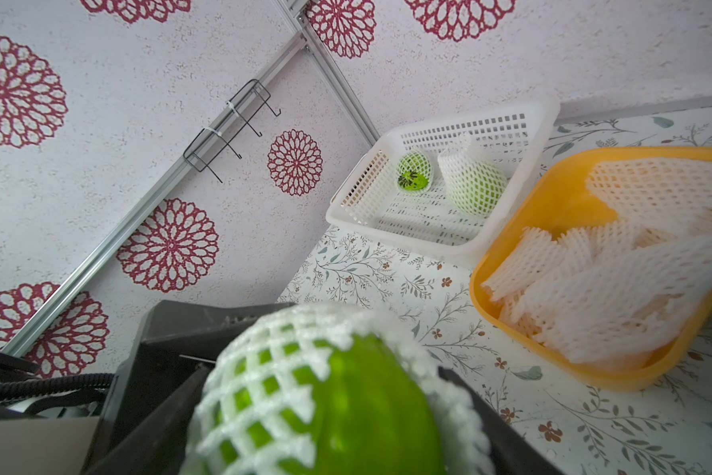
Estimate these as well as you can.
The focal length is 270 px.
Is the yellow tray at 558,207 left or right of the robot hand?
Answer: right
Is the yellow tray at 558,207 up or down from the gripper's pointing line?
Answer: Move the gripper down.
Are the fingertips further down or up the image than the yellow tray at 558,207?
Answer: The fingertips are further down in the image.
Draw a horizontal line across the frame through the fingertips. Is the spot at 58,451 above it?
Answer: No.
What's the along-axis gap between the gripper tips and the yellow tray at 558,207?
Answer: Close to 27.7 cm.
